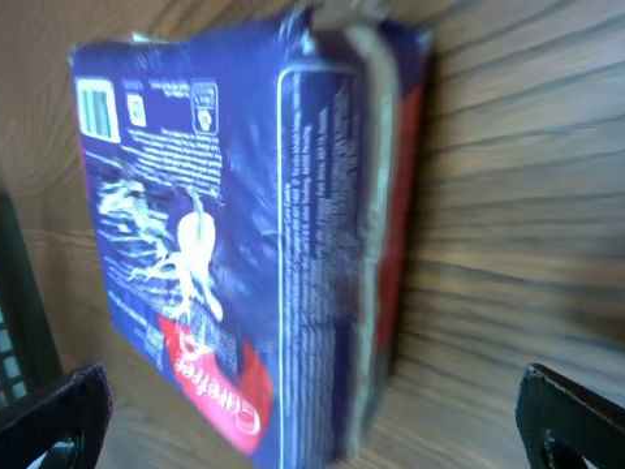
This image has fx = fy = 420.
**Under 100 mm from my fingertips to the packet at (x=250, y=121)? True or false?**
True

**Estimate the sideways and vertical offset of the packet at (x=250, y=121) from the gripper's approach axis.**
Left 13 mm and up 55 mm

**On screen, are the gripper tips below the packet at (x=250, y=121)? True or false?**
True

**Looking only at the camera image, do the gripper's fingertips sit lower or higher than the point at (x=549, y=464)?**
Higher

